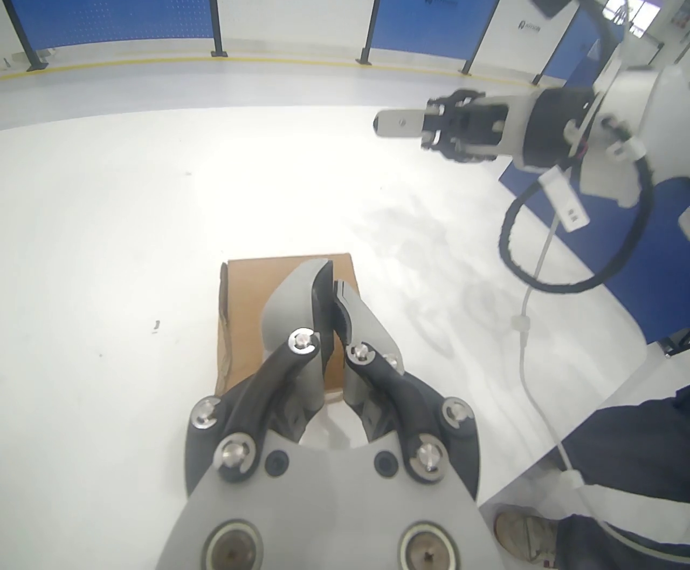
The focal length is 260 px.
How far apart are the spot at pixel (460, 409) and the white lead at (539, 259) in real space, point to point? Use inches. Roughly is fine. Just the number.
13
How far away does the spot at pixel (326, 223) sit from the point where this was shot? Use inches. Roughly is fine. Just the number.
12
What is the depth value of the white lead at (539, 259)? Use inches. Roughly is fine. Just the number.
13
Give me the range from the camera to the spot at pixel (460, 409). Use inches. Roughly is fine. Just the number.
3
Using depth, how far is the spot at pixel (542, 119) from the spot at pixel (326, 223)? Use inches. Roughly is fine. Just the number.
8
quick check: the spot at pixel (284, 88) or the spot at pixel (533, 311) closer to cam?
spot at pixel (533, 311)
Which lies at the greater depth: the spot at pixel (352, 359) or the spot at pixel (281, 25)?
spot at pixel (281, 25)
